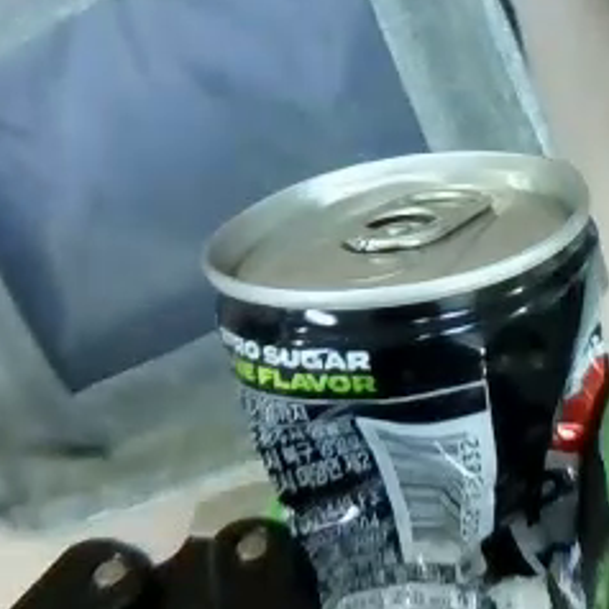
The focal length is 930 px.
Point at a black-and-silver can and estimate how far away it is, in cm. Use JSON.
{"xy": [408, 300], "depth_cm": 10.5}
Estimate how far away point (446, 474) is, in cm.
10.9
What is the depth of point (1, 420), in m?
0.406
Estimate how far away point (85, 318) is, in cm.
41.4
